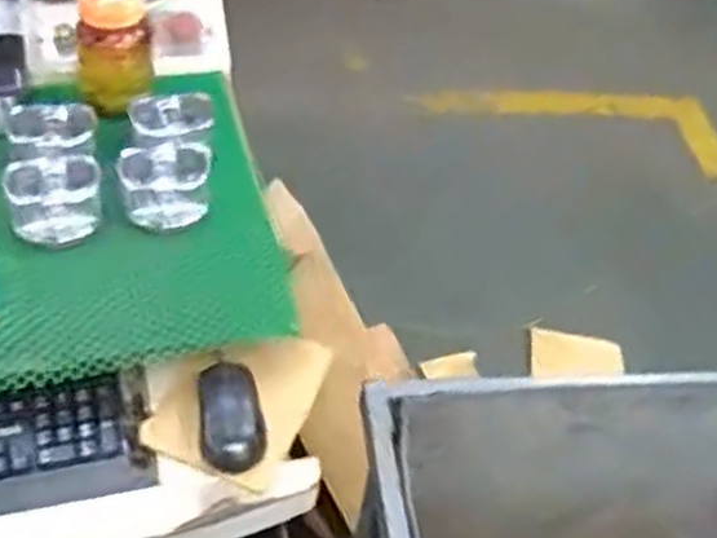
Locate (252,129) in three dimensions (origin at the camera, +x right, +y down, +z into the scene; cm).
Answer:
(-23.9, -31.2, 204.7)

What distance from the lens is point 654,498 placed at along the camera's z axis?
117.9 centimetres

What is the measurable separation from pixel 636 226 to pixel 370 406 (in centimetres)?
150.8

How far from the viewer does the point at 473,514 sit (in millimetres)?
1157

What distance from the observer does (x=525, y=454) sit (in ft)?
3.553

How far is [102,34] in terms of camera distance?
107.1 centimetres

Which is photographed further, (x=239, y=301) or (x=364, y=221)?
(x=364, y=221)

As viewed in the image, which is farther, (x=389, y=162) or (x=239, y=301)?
(x=389, y=162)

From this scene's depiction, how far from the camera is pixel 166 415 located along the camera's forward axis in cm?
90.0

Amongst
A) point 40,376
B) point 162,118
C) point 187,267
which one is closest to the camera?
point 40,376

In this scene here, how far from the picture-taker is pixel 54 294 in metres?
0.922

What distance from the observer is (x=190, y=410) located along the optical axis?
90.4 cm

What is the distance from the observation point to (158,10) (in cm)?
122.8

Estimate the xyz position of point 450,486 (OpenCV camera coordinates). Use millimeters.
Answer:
(108, 257, 1110)

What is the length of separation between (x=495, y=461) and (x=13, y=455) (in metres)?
0.531

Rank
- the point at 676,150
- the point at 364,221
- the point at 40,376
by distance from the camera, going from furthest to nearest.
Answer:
the point at 676,150, the point at 364,221, the point at 40,376

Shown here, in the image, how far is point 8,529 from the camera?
82.3cm

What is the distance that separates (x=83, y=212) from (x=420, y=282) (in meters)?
1.299

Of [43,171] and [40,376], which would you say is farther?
[43,171]

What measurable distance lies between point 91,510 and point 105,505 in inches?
0.51

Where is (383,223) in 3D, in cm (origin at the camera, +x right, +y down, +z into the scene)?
(5.6, -11.0, 217.8)

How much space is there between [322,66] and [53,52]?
123.0 cm

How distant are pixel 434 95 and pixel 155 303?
172.4 cm
